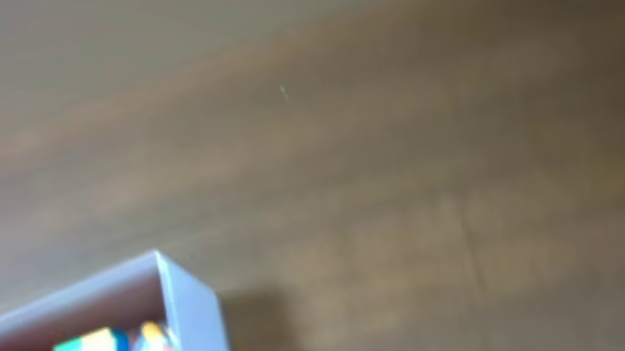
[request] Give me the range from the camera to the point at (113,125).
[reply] 61.4 centimeters
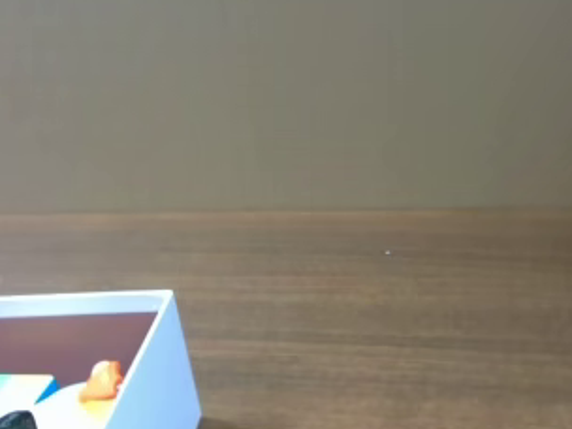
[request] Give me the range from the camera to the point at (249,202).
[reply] 65.9 centimeters
